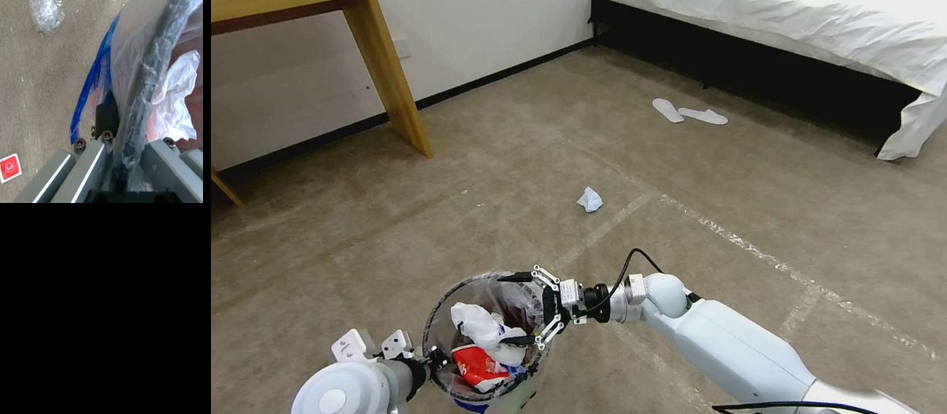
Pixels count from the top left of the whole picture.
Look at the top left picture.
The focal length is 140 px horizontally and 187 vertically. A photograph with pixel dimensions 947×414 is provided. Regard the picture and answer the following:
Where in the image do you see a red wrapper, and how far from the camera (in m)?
(9,167), 0.372 m

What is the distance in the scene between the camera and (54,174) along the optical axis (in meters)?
0.075

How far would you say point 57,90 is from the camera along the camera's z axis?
0.411m

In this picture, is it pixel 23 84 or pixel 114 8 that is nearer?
pixel 23 84

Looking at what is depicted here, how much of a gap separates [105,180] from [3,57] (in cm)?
39.2

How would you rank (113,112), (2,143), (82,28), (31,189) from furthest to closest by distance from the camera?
(82,28), (2,143), (113,112), (31,189)

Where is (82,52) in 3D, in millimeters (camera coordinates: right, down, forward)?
(-62, -115, 433)

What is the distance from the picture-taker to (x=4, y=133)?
1.202 feet

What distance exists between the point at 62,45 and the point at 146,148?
382mm

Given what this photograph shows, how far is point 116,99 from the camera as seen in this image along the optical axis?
13.4 cm

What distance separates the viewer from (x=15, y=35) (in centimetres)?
36.6

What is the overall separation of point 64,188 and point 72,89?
0.372 metres

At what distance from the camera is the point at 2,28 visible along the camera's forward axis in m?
0.355

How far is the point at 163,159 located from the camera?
0.080m

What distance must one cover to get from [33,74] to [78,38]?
15.7 cm

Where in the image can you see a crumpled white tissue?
(176, 104)

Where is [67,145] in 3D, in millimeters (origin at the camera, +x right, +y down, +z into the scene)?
(-107, 104, 434)

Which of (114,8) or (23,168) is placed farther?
(114,8)

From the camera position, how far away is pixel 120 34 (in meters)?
0.135
